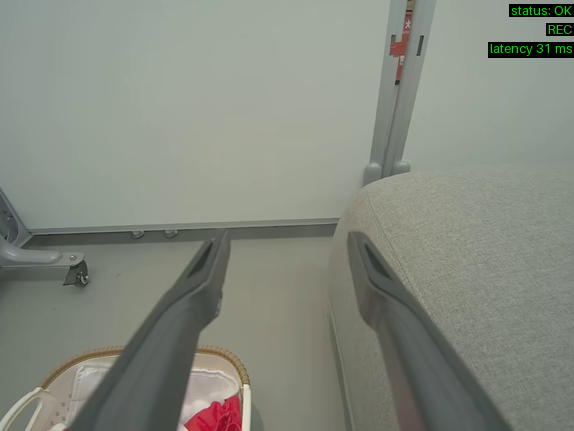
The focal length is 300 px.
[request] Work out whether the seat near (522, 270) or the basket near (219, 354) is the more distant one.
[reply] basket
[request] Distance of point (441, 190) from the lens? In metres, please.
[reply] 0.377
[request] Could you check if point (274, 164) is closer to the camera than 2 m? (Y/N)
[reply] Y
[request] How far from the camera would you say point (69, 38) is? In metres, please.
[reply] 0.579
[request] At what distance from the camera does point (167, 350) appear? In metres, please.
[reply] 0.063
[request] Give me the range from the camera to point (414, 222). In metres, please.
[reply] 0.340
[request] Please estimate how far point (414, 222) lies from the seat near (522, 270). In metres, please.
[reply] 0.114
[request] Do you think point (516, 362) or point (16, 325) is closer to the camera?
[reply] point (516, 362)
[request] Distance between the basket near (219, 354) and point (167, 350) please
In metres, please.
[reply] 0.404
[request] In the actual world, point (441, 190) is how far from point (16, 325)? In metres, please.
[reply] 0.943
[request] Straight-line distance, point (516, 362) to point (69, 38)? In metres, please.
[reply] 0.846
